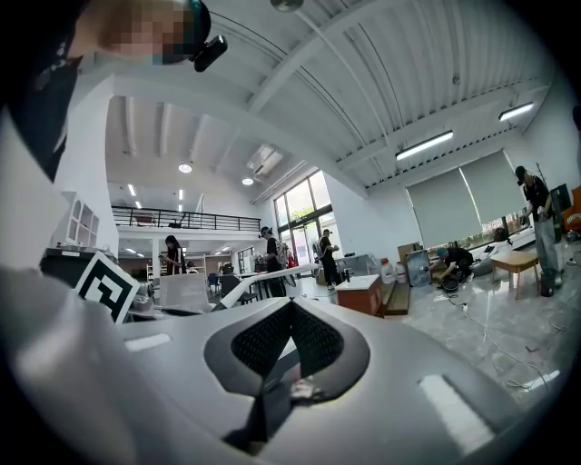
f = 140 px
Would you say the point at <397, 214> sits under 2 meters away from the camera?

No.

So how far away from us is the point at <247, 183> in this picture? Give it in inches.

Roughly 240.4 inches.

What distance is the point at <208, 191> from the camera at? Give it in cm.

Roughly 638.4 centimeters.

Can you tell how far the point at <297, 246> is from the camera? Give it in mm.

Roughly 6280 millimeters.

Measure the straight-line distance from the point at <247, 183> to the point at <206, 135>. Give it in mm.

Roughly 2734 millimeters.

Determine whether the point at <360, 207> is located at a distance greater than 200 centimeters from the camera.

Yes.

